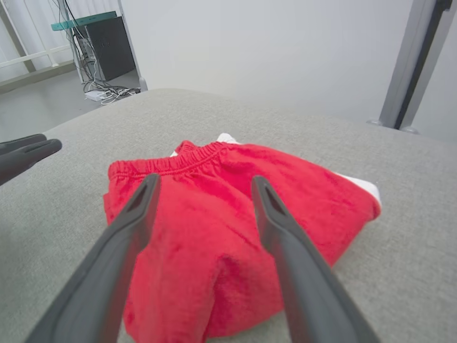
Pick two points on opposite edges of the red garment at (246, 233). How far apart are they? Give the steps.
Physical size ≈ 13.2 cm
Edge pixels: (231, 144), (261, 321)
Size in pixels = √((261 − 231)² + (321 − 144)²) = 180 px
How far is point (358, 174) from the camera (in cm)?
23.5
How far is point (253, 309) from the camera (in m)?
0.120
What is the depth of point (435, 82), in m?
0.445
